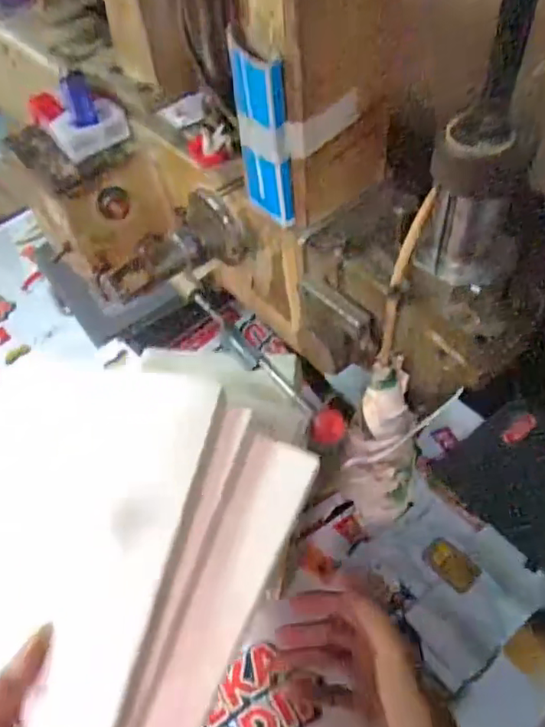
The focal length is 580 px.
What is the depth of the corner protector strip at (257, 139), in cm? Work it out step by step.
Edges: (230, 27), (290, 225)
Physical size ~ 13.0 cm
Size in the image = sqrt((290 - 230)**2 + (225 - 27)**2) = 207 px
Depth = focal length * physical size / size in the image = 580 * 13.0 / 207 = 36.4 cm
